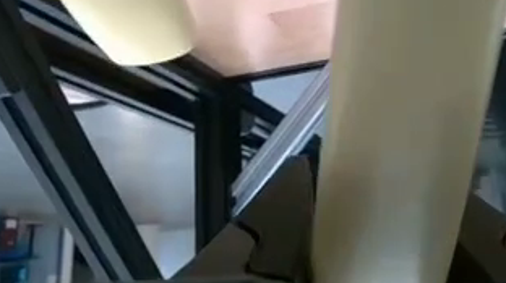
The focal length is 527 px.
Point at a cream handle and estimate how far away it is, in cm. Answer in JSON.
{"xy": [377, 259], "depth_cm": 6.9}
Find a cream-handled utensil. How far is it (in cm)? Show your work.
Position in the image: (417, 31)
Opposite edges: (329, 66), (492, 82)
Size in the image = √((492 - 329)² + (82 - 66)²) = 164 px
Actual size ≈ 1.9 cm
Distance = focal length × actual size / size in the image = 527 × 1.9 / 164 = 6.1 cm
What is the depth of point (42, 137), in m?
0.227
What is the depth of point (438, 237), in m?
0.068
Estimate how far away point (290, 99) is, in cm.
42.5
